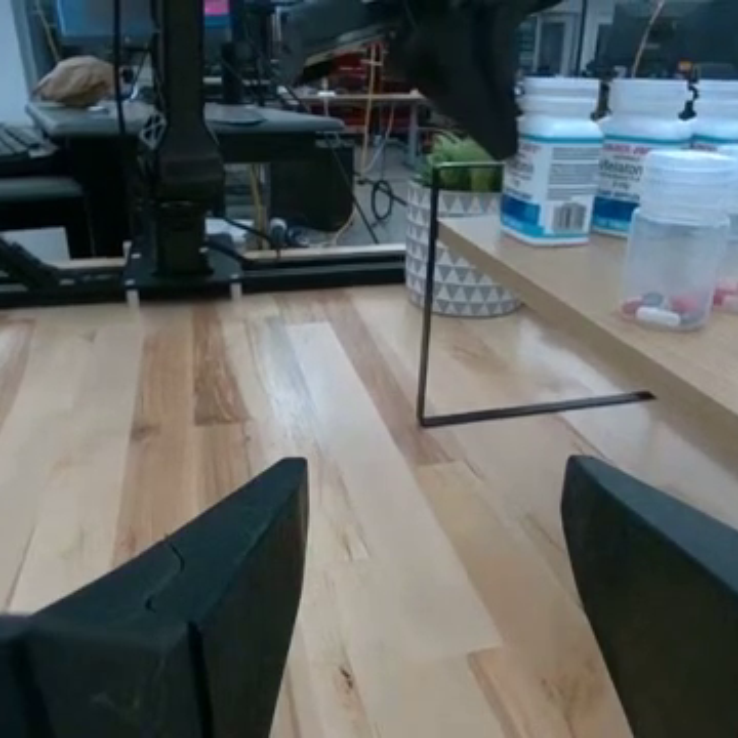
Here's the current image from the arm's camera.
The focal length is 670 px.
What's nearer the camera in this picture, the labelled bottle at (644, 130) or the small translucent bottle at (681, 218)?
The small translucent bottle is in front.

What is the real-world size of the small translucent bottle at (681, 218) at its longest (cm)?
Somewhere around 6.2 cm.

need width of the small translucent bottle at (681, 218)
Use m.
Somewhere near 0.032 m.

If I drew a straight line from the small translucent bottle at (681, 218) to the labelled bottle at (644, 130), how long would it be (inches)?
Looks like 6.0 in.

